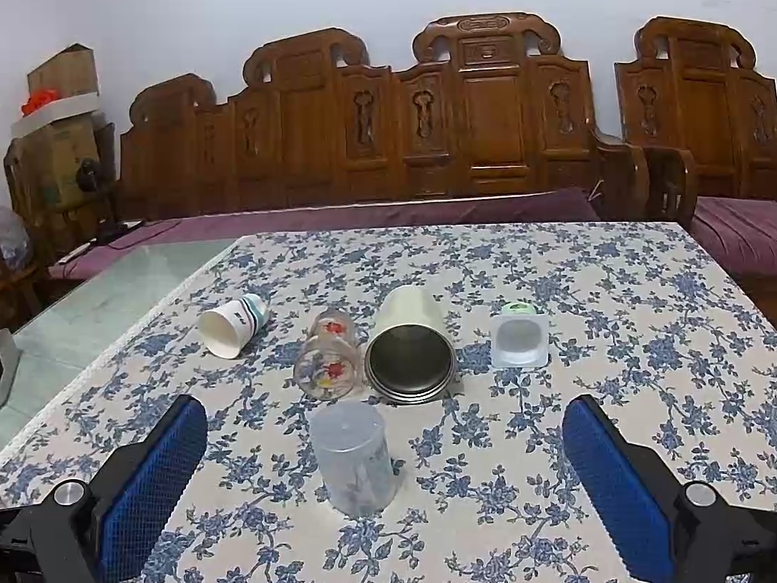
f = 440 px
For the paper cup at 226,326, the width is 5.9cm.
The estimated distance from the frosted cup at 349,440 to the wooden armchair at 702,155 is 156.9cm.
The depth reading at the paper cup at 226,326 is 53.4cm.
